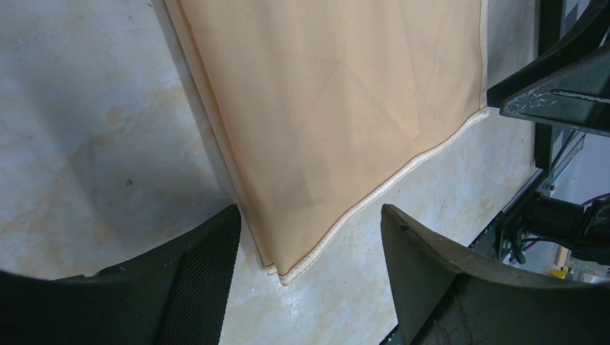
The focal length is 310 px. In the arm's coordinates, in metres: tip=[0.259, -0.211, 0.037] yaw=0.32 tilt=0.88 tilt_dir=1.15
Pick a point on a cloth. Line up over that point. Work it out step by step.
Cloth: pixel (339, 83)
Where the gripper would land: (285, 200)
Offset right in the picture ≈ 0.039 m
Offset up in the picture ≈ 0.060 m
Picture right, in the arm's axes = (cos(yaw), sin(yaw)) = (cos(0.32), sin(0.32)) = (0.949, 0.315)
Picture up, in the arm's axes = (-sin(yaw), cos(yaw)) = (-0.315, 0.949)
Move = offset right × picture right + offset up × picture up = 0.039 × (0.949, 0.315) + 0.060 × (-0.315, 0.949) = (0.018, 0.069) m
New position = tip + move = (0.259, -0.211) + (0.018, 0.069) = (0.277, -0.142) m
Length of the move = √(0.018² + 0.069²) = 0.071 m
Lined up before the move (within 0.02 m)? 0.071 ≥ 0.02, so no
